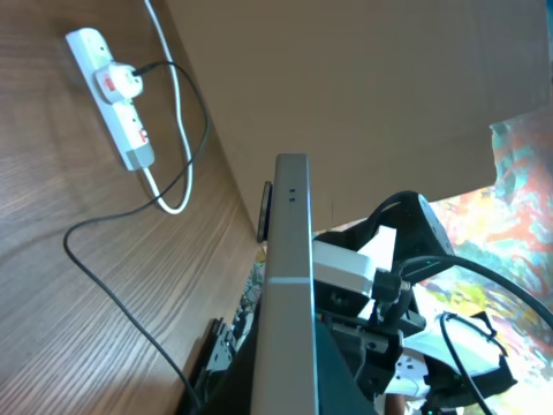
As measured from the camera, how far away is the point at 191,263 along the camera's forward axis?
2.238 feet

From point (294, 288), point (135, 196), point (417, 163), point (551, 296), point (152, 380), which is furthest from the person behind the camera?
point (551, 296)

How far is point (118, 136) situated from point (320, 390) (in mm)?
563

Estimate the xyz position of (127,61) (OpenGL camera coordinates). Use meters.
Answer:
(-0.254, 0.248, -0.643)

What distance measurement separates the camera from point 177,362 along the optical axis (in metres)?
0.570

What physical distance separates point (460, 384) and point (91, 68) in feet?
2.135

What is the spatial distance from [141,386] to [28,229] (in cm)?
24.2

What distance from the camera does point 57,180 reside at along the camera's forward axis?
439 millimetres

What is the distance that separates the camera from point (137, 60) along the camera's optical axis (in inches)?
26.68

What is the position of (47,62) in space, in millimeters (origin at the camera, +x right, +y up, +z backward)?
(-283, 179, -470)

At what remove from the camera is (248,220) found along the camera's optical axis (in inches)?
40.17

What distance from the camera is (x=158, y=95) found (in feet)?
2.361

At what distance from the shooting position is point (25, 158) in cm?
40.7

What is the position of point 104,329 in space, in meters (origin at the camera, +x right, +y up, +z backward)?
(-0.204, -0.144, -0.449)

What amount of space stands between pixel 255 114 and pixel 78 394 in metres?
0.707

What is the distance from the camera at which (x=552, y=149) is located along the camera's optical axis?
224.7 cm

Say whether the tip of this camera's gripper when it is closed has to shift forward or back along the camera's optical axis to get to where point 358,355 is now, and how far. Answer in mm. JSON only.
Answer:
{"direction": "forward", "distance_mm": 130}

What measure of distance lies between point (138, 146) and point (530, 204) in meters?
2.628

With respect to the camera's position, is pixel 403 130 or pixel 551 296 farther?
pixel 551 296

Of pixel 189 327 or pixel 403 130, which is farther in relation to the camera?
pixel 403 130

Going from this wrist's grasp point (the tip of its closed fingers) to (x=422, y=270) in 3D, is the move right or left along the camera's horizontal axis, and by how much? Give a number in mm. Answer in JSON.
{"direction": "right", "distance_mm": 112}

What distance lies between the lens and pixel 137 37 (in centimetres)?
69.9

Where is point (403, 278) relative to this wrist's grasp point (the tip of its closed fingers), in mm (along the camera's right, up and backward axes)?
(101, -24, -205)

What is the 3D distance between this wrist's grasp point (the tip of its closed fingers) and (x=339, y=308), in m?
0.140

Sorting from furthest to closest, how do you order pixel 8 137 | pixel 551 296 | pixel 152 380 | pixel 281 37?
1. pixel 551 296
2. pixel 281 37
3. pixel 152 380
4. pixel 8 137

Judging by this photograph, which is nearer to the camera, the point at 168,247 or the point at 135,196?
the point at 135,196

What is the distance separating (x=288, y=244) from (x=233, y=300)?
75.1cm
